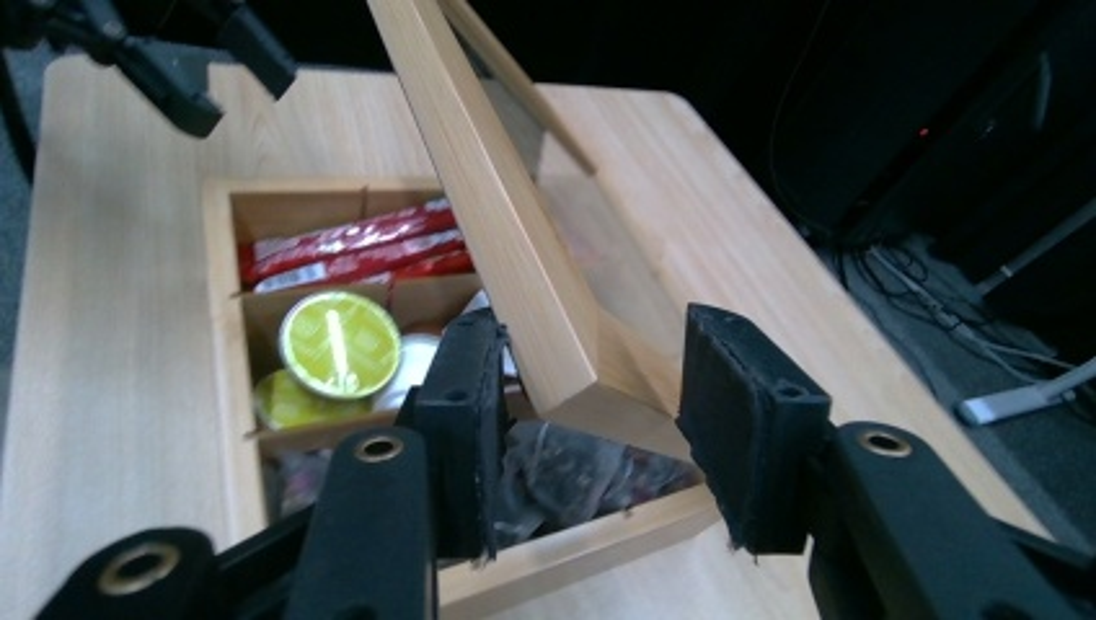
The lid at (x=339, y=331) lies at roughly 25.5 cm from the camera.
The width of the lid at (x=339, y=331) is 5.2 cm.
